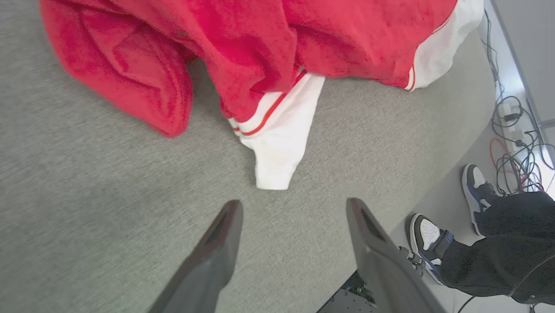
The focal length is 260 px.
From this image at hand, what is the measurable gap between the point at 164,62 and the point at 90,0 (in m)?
0.044

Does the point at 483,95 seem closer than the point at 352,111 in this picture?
No

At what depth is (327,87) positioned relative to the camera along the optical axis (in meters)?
0.243

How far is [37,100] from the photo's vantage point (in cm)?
15.0

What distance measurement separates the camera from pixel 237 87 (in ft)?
0.521

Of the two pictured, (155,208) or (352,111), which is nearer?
(155,208)

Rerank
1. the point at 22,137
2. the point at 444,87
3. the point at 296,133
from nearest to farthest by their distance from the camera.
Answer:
the point at 22,137 < the point at 296,133 < the point at 444,87

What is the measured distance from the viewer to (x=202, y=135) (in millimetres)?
188

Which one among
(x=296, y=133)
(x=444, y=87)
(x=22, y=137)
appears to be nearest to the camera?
(x=22, y=137)

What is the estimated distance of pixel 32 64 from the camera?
0.497ft

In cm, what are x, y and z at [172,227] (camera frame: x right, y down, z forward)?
(-6.9, 4.7, 17.5)

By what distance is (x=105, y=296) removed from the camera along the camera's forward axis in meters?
0.157

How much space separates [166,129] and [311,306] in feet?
0.622

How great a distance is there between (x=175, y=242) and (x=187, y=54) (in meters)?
0.125

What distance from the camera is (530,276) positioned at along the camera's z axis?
1.845ft

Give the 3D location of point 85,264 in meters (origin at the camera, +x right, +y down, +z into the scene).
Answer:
(-0.110, 0.062, 0.153)

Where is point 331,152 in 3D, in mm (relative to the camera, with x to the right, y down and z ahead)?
(50, -4, 240)

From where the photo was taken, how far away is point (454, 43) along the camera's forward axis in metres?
0.295

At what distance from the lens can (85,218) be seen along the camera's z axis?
15.5cm

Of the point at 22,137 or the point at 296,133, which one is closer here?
the point at 22,137

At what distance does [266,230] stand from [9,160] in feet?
0.520

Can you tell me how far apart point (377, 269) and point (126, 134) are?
0.162m

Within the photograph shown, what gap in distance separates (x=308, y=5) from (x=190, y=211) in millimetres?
148
